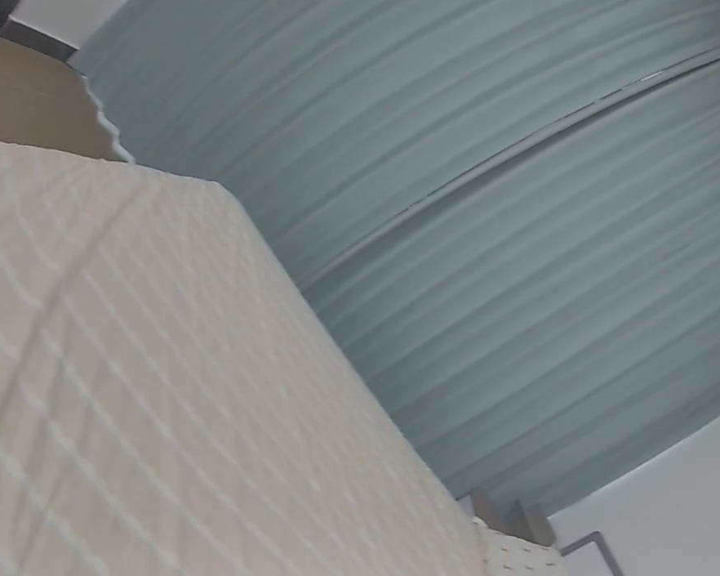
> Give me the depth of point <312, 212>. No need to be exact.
187 cm
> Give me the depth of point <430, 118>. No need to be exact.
177 cm
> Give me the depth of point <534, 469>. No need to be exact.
183 cm
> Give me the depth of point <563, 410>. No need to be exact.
177 cm
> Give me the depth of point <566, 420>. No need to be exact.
177 cm
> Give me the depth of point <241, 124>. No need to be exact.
190 cm
